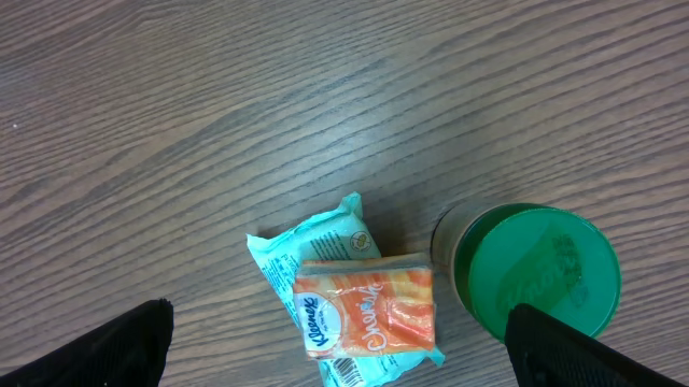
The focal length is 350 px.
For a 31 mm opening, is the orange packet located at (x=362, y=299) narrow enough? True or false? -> false
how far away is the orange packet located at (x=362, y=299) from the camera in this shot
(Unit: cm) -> approx. 19 cm
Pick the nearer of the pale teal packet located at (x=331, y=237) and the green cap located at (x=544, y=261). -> the green cap
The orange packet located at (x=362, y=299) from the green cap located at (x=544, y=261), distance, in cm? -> approx. 9 cm
